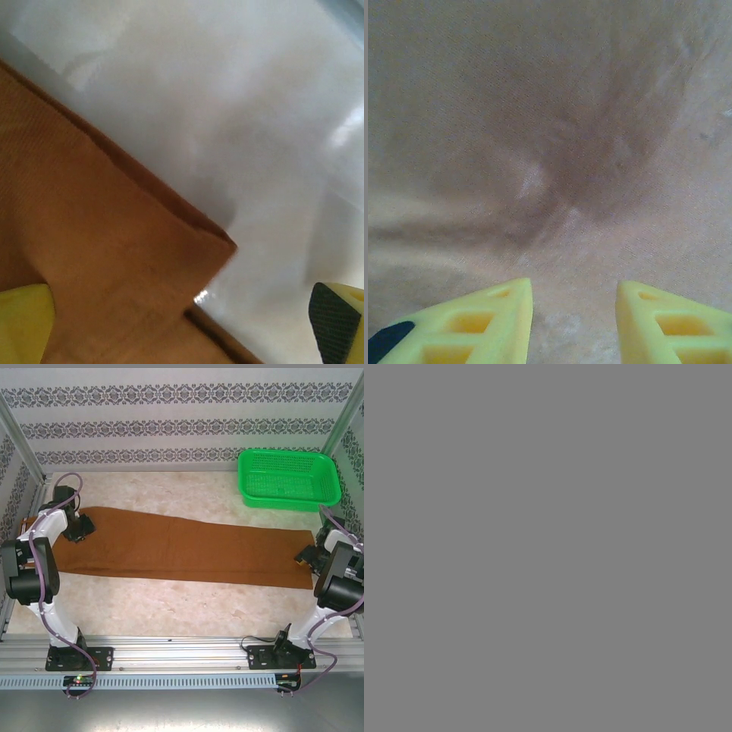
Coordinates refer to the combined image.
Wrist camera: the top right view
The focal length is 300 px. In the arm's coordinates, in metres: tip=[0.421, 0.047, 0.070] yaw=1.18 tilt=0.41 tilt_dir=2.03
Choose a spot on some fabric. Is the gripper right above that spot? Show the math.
Fabric: at (585, 137)
Where the gripper would land: (544, 238)
Gap right in the image ≈ 0.020 m
Gap up in the image ≈ 0.049 m
Image right, in the arm's axes = (cos(yaw), sin(yaw)) = (cos(1.18), sin(1.18)) = (0.381, 0.925)
Image up, in the arm's axes = (-sin(yaw), cos(yaw)) = (-0.925, 0.381)
Move = gap right · image right + gap up · image up = 0.020 · (0.381, 0.925) + 0.049 · (-0.925, 0.381) = (-0.038, 0.037) m
Goal = tip + move = (0.421, 0.047) + (-0.038, 0.037) = (0.383, 0.084) m
Distance to move = √((-0.038)² + 0.037²) = 0.053 m
Lined up (within 0.02 m)? 0.053 ≥ 0.02, so no
